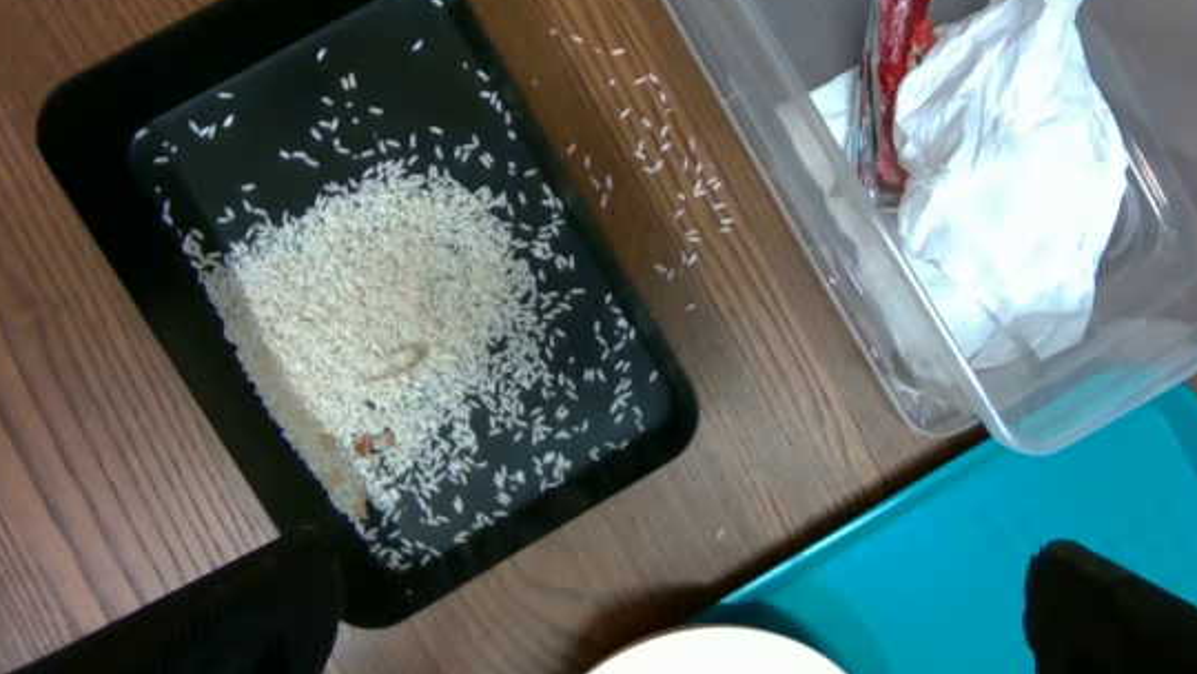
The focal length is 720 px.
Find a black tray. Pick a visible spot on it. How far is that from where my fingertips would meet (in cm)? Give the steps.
Where the fingertips would meet: at (682, 571), depth ≈ 9.5 cm
Black tray: at (149, 89), depth ≈ 32.6 cm
Forward = object depth − fingertip depth = 32.6 − 9.5 = 23.1 cm
Right of the fingertips ≈ -24.6 cm
Down from the fingertips ≈ -13.8 cm
Straight-line distance = √(forward² + right² + down²) = √(23.1² + (-24.6)² + (-13.8)²) = 36.5 cm
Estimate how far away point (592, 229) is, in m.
0.35
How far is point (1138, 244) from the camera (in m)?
0.38
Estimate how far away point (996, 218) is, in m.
0.33
